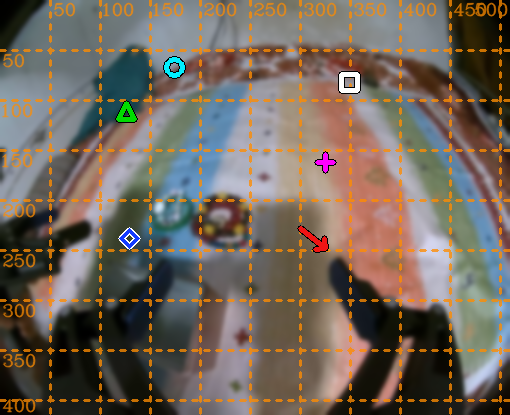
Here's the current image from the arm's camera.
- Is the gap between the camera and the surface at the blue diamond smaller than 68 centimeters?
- Yes.
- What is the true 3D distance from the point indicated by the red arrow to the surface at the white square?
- Around 61.2 centimeters.
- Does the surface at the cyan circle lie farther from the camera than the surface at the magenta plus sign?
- Yes.
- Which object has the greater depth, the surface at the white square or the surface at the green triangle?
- Looks like the surface at the green triangle.
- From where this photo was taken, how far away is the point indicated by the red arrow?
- The depth is 23.1 centimeters.
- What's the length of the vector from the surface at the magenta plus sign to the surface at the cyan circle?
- They're about 99.5 centimeters apart.
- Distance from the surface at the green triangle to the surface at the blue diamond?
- It's about 69.2 centimeters.
